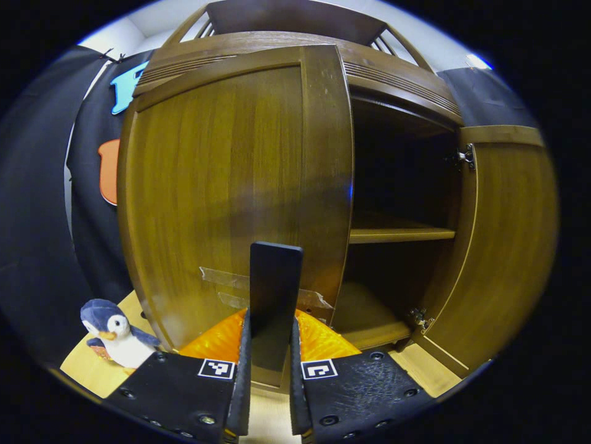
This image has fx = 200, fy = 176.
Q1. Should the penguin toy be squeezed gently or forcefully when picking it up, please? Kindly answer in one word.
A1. Gently

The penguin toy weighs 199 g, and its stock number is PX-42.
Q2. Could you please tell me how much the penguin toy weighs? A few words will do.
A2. 199 g

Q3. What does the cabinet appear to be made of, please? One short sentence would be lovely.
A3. The cabinet appears to be made of wood.

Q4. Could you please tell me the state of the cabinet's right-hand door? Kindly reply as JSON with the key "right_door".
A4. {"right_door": "open"}

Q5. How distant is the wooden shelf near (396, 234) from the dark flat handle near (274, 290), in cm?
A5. I'd say 19.2 centimetres.

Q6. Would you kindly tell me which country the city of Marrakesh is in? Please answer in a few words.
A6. Morocco

